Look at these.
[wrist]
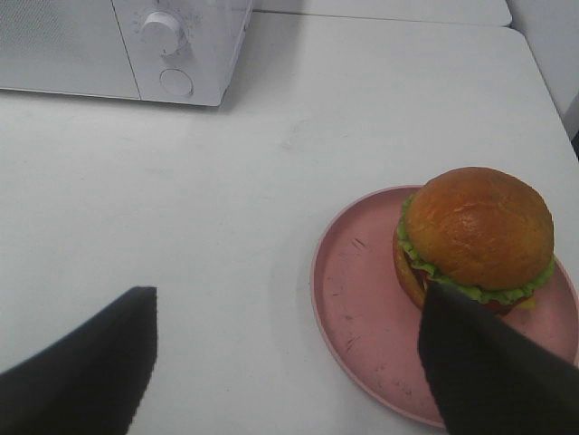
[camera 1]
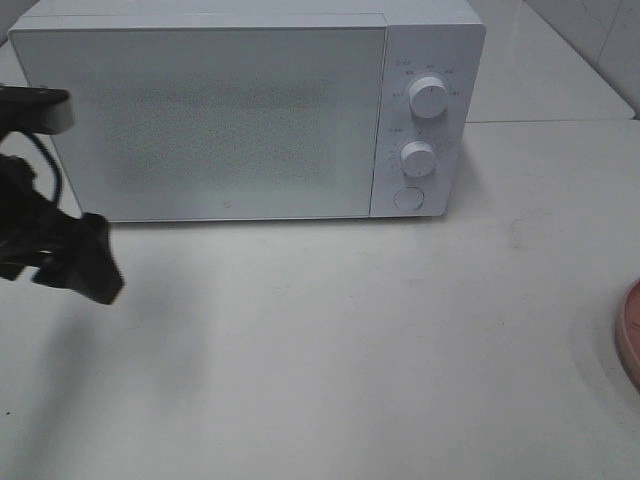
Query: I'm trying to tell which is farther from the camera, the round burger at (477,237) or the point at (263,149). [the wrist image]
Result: The point at (263,149).
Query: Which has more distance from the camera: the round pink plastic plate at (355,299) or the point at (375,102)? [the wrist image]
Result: The point at (375,102).
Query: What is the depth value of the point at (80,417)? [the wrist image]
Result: 0.078 metres.
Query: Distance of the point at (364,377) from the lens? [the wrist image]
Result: 0.337 metres.
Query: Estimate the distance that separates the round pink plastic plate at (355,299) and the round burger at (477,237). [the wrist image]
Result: 0.119 metres.
